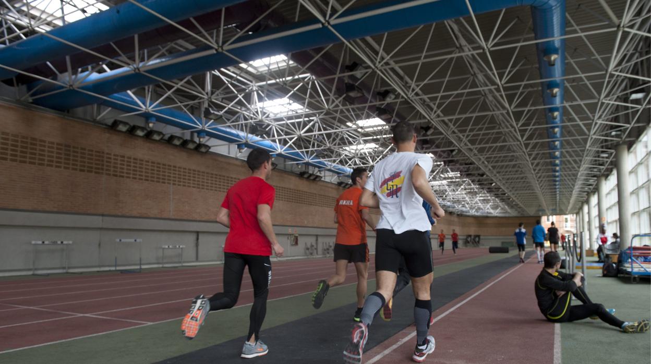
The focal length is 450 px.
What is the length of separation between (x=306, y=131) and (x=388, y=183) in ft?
76.8

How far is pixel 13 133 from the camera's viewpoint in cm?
1512

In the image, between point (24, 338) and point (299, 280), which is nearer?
point (24, 338)

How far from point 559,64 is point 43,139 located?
17.4 m

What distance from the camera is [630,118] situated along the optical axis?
2067 cm

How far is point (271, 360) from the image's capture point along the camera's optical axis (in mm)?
3920

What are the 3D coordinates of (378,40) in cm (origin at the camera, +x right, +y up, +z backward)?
(184, 491, -1554)

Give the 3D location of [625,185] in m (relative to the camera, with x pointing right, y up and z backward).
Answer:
(16.14, -0.18, -24.03)

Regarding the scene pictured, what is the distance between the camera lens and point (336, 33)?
35.8ft

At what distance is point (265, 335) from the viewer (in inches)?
199

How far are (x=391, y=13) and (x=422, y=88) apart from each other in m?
10.1

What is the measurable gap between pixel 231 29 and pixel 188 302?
33.2 feet

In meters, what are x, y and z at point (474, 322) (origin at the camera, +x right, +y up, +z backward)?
(1.93, -1.81, -5.77)

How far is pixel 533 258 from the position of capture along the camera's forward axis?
2469 centimetres

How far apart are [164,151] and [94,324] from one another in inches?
627

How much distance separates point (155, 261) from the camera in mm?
20453

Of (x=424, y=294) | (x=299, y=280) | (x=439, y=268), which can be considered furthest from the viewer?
(x=439, y=268)

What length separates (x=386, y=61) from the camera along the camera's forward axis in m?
14.4

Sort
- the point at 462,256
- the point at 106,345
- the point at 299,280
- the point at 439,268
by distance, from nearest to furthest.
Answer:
the point at 106,345 → the point at 299,280 → the point at 439,268 → the point at 462,256

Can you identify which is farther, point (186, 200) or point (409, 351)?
point (186, 200)

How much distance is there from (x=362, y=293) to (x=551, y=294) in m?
2.42

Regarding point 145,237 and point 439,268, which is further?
point 145,237

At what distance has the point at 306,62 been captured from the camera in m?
14.8
